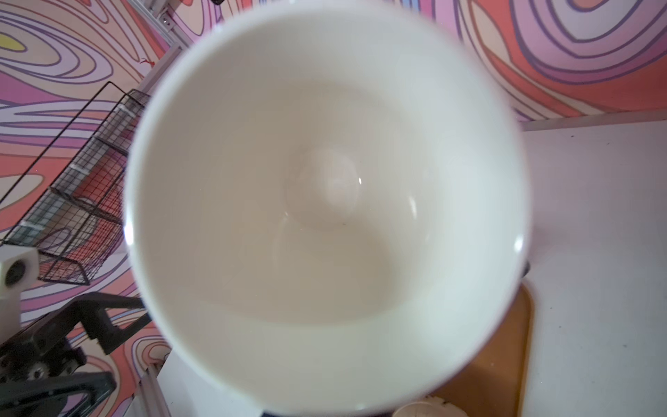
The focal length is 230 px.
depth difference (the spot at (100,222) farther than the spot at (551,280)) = 0.253m.
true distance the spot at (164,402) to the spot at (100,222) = 0.415m.
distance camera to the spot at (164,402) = 0.543m.
